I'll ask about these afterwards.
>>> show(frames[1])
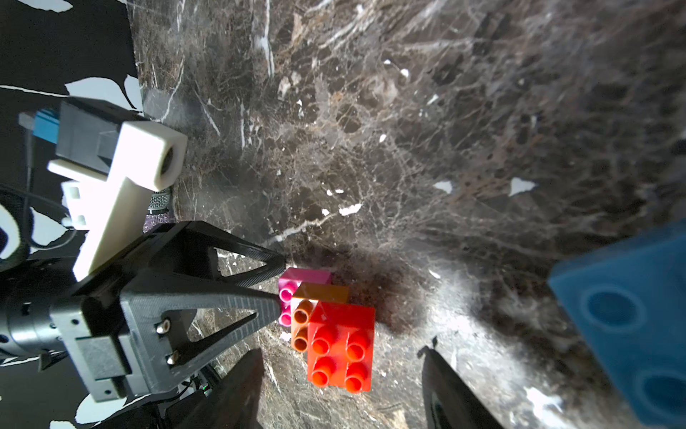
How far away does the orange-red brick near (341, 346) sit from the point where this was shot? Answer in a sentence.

Relative to the camera, the orange-red brick near (341, 346) sits at a depth of 0.119 m.

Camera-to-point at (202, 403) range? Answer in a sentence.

The point at (202, 403) appears at a camera distance of 0.067 m.

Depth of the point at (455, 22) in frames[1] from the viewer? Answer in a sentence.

The photo places the point at (455, 22) in frames[1] at a depth of 0.099 m.

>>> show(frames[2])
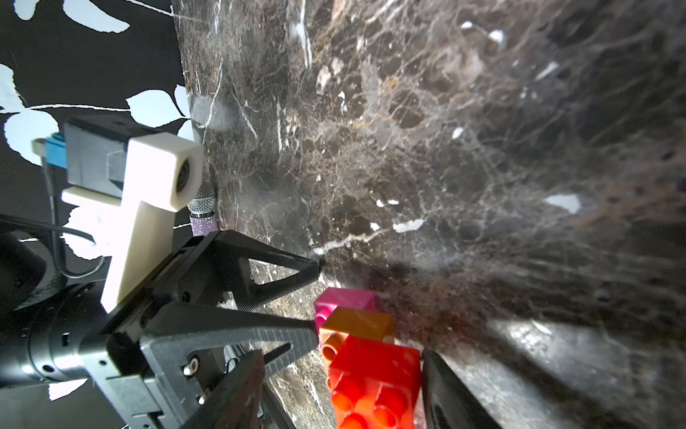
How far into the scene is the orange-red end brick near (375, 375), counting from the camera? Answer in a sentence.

In camera coordinates, the orange-red end brick near (375, 375) has a depth of 0.086 m.

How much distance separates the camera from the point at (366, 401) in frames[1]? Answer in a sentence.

The camera is separated from the point at (366, 401) in frames[1] by 0.164 m.

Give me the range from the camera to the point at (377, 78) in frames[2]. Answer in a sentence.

The point at (377, 78) in frames[2] has a depth from the camera of 0.120 m.

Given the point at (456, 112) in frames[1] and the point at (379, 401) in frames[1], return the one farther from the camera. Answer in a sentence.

Ranking the point at (456, 112) in frames[1] and the point at (379, 401) in frames[1] by depth, the farther comes out as the point at (379, 401) in frames[1].

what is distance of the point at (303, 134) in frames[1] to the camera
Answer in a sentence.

Seen from the camera, the point at (303, 134) in frames[1] lies at a depth of 0.172 m.

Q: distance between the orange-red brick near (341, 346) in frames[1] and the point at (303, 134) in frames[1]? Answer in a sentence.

distance from the orange-red brick near (341, 346) in frames[1] to the point at (303, 134) in frames[1] is roughly 0.129 m

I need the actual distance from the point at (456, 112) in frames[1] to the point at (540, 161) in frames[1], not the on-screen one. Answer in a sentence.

The 3D distance between the point at (456, 112) in frames[1] and the point at (540, 161) in frames[1] comes to 0.036 m.

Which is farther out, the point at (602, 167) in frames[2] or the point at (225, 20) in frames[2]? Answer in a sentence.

Ranking the point at (602, 167) in frames[2] and the point at (225, 20) in frames[2] by depth, the farther comes out as the point at (225, 20) in frames[2].

